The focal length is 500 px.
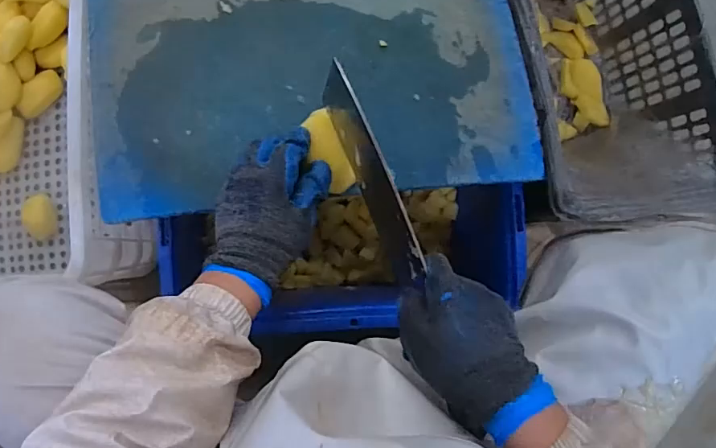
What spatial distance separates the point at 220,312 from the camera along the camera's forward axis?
34.4 cm

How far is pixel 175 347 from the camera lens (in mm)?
302

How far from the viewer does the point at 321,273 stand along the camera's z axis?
751mm

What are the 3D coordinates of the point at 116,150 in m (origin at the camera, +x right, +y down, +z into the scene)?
(-0.240, -0.080, 0.458)

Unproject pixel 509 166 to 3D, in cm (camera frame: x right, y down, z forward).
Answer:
(16.2, -6.2, 50.8)

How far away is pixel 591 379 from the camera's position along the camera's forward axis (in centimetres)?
37.1

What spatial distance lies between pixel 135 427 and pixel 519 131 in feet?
1.504

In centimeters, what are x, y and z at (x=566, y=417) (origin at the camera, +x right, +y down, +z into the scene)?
(15.2, 12.6, 30.6)

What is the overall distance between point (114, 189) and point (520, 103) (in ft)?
1.437

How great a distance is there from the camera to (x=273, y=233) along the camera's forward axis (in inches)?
15.34

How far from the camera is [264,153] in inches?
16.21

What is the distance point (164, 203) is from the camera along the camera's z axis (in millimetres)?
460

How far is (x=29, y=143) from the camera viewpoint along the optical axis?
0.723m

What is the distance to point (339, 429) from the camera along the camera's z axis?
0.294 m

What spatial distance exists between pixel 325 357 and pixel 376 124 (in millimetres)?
265
